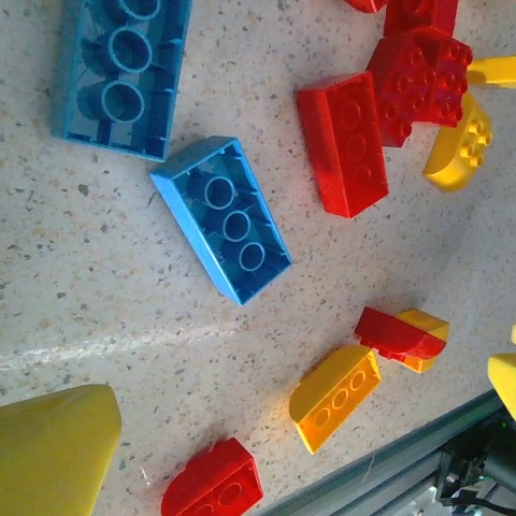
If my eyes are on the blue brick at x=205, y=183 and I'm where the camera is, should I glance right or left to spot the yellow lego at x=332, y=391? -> right
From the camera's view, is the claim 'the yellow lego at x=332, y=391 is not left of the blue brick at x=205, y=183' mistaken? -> no
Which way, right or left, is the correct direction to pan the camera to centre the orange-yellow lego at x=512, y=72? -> right
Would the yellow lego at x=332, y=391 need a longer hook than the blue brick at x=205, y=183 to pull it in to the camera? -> yes
